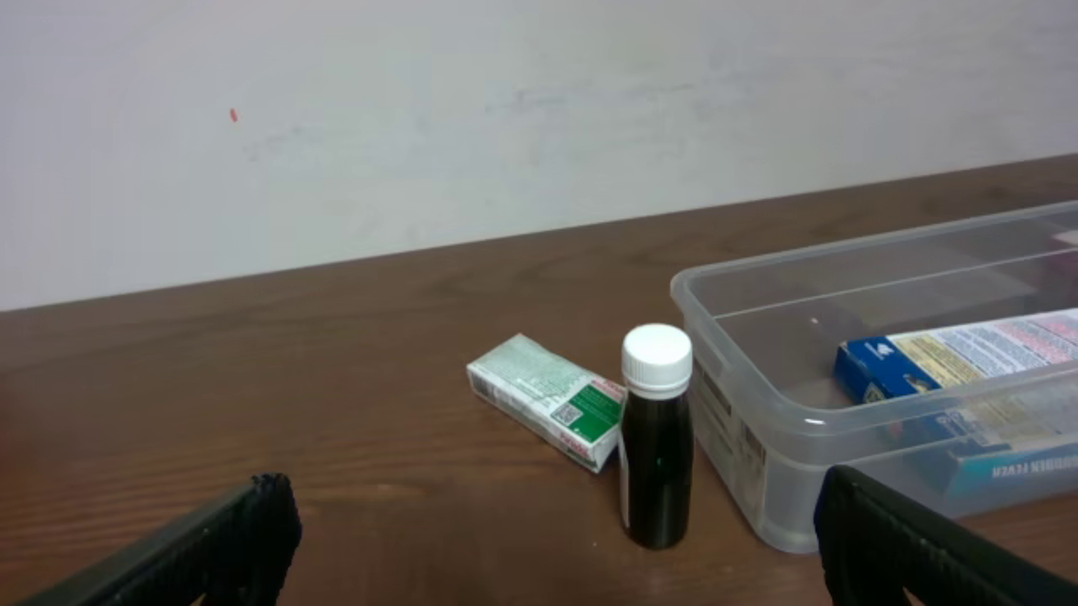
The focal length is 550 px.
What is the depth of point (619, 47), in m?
0.54
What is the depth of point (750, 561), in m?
0.26
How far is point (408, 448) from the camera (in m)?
0.35
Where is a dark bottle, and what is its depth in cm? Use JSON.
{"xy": [657, 350], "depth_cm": 22.7}
